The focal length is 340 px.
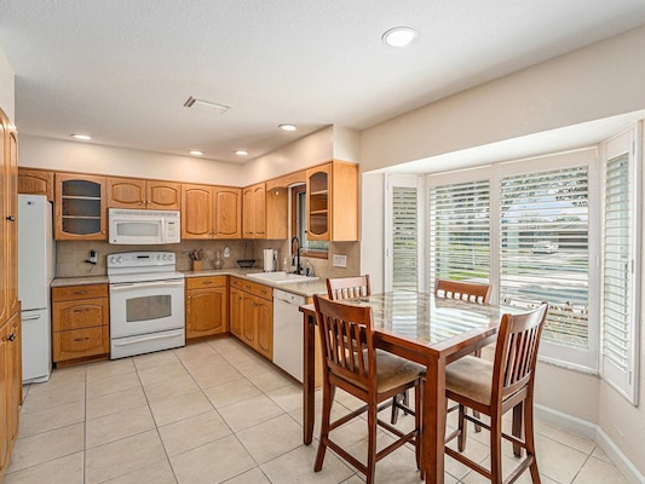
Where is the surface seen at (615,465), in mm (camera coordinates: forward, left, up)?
(1870, -1721, -1311)

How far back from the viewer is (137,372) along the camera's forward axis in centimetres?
350

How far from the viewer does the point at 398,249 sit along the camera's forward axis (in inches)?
133

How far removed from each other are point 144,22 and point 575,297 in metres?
3.09

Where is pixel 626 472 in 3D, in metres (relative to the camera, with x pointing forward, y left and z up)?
(1.77, -1.69, -1.28)

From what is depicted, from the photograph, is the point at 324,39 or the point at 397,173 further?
the point at 397,173

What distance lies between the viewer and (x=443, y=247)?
125 inches

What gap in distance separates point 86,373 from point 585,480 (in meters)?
4.15

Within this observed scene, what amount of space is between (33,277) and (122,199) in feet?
4.40

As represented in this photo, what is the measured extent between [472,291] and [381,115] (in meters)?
1.67

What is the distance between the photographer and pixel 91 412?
108 inches

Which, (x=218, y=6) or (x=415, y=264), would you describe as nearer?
(x=218, y=6)

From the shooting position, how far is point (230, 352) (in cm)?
402

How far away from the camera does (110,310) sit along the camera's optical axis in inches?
151

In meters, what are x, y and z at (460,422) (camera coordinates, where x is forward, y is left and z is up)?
(2.00, -0.84, -1.10)

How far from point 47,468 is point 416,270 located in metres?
3.01

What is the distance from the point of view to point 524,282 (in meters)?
2.53

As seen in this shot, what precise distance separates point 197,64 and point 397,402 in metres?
2.60

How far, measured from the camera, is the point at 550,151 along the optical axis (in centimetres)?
237

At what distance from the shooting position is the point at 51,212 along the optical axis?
3771mm

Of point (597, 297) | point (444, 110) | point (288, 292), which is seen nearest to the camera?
point (597, 297)

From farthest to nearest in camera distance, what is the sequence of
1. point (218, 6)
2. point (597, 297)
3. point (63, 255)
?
point (63, 255) → point (597, 297) → point (218, 6)

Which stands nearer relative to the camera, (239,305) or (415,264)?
(415,264)
